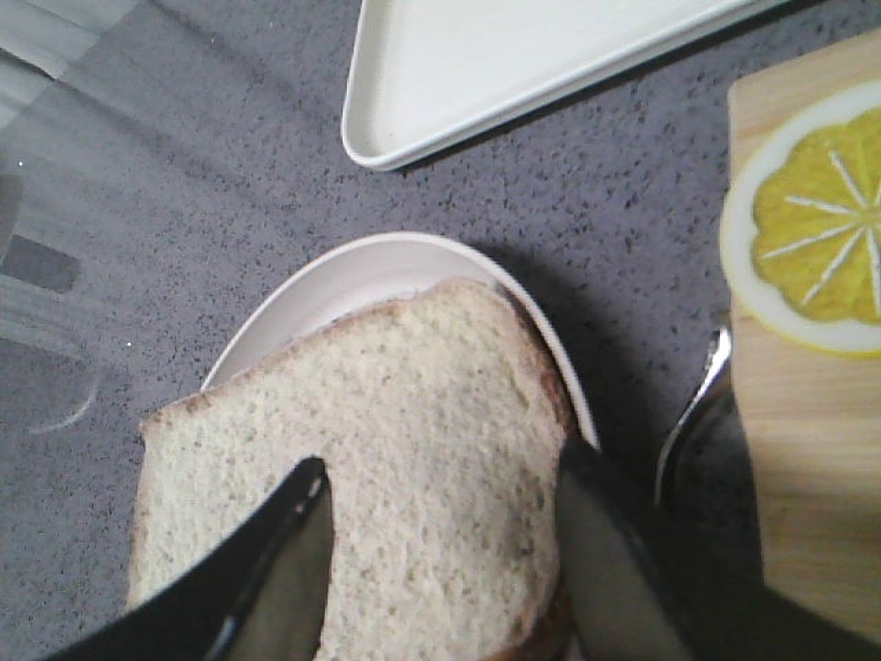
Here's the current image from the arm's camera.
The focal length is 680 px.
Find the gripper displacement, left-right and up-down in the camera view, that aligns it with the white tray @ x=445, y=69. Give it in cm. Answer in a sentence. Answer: Move 0 centimetres to the left and 7 centimetres up to align with the white tray @ x=445, y=69.
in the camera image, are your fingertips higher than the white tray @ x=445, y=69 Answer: No.
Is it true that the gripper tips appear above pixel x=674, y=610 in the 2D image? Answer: Yes.
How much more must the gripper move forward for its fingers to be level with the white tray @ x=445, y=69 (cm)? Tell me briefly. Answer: Roughly 20 centimetres ahead of the tips.
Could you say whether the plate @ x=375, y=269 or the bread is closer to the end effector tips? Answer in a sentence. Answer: Go with the bread.
